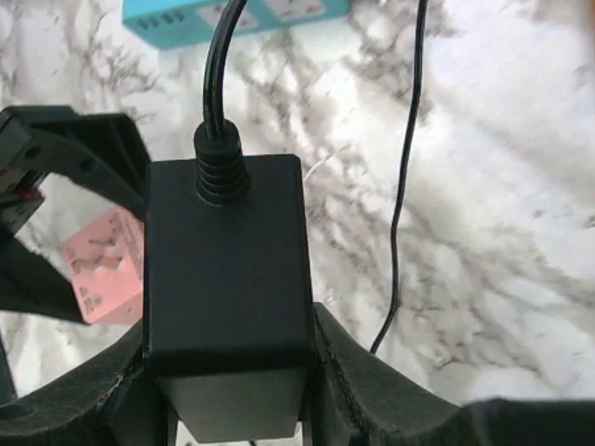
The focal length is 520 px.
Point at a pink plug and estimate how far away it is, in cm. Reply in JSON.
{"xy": [102, 256], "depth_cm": 32.1}
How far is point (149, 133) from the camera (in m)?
0.399
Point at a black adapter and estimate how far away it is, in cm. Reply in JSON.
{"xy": [228, 289], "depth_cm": 9.2}
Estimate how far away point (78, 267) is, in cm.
32.8
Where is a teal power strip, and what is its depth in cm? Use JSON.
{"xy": [173, 5], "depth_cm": 34.3}
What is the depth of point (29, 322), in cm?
42.9
